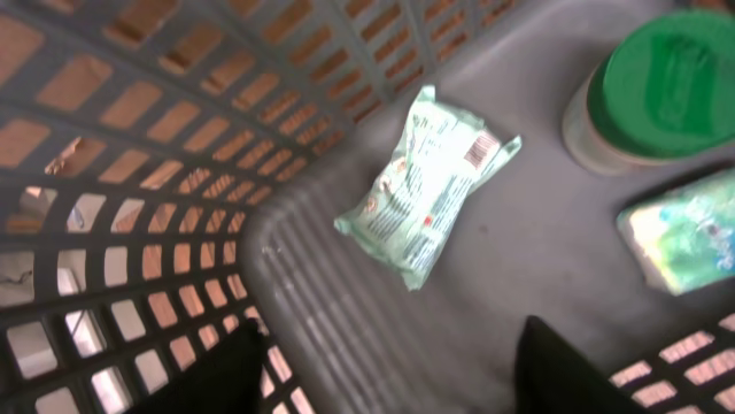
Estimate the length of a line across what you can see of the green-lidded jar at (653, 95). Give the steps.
Actual size ≈ 6.4 cm
Edges: (638, 30), (668, 161)
Apparent size = sqrt((668 - 638)^2 + (161 - 30)^2) = 134 px
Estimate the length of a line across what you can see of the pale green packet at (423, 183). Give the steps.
Actual size ≈ 12.2 cm
Edges: (372, 255), (473, 114)
Apparent size = sqrt((473 - 372)^2 + (255 - 114)^2) = 173 px
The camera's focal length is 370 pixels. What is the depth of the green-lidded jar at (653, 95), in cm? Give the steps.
Distance from the camera = focal length * actual size / apparent size = 370 * 6.4 / 134 = 17.7 cm
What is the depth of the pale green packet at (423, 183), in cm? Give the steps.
Distance from the camera = focal length * actual size / apparent size = 370 * 12.2 / 173 = 26.1 cm
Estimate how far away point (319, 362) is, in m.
0.296
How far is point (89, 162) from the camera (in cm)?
16.7
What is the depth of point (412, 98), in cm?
27.6
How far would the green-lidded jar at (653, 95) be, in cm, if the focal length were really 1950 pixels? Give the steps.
Distance from the camera = focal length * actual size / apparent size = 1950 * 6.4 / 134 = 93.1 cm
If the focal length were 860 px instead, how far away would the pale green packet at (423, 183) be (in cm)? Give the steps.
Distance from the camera = focal length * actual size / apparent size = 860 * 12.2 / 173 = 60.6 cm
